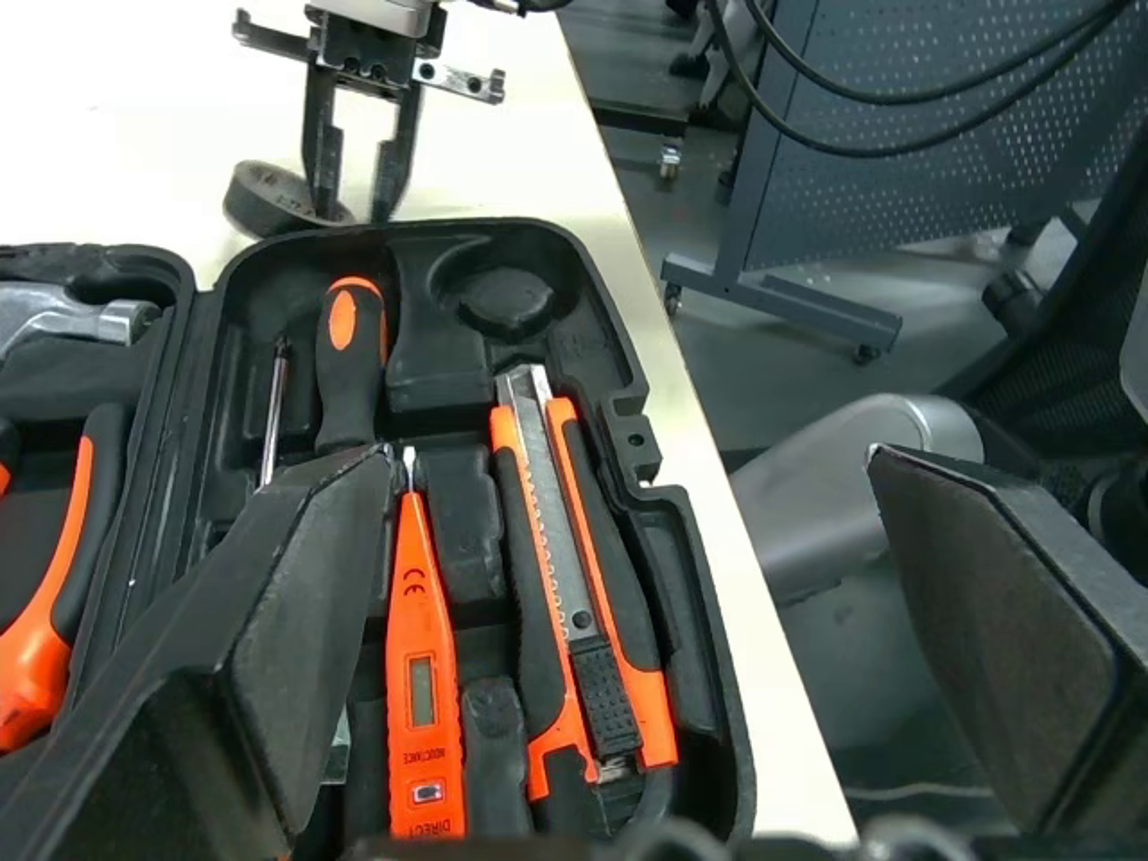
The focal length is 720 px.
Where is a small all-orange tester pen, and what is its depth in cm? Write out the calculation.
Location: (424, 725)
Endpoints: (386, 645), (452, 643)
Size in the image = sqrt((452 - 386)^2 + (645 - 643)^2) = 66 px
Real size ≈ 1.7 cm
Depth = focal length * real size / size in the image = 720 * 1.7 / 66 = 18.5 cm
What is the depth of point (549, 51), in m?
0.441
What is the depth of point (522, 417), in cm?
23.7
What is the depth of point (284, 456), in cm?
23.0
